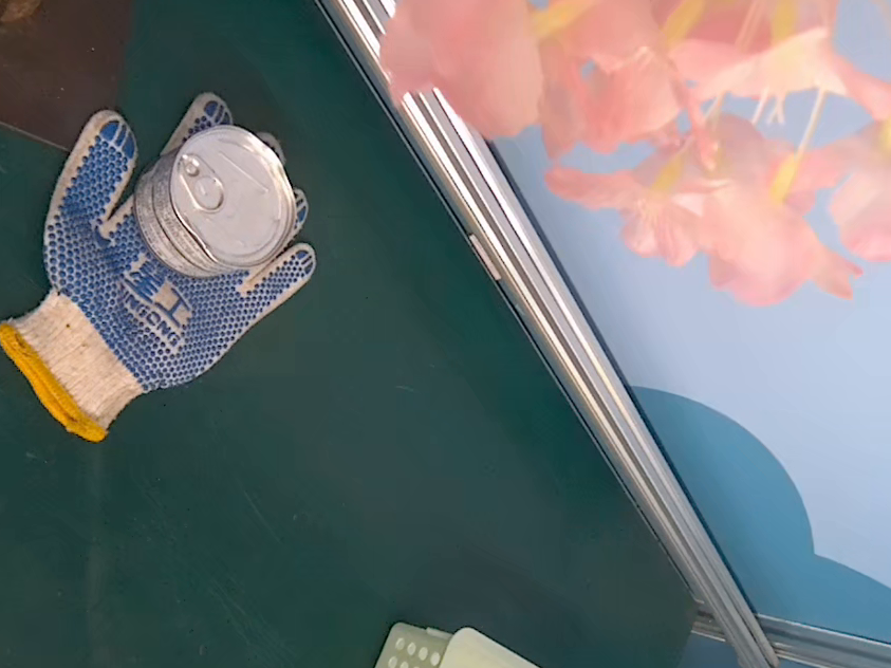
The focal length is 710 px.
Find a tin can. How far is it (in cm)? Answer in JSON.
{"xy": [212, 202], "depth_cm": 39.9}
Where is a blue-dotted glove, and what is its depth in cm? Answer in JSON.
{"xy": [134, 326], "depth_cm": 42.7}
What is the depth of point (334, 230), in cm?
52.3
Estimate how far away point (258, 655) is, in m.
0.502
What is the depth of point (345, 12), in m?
0.440
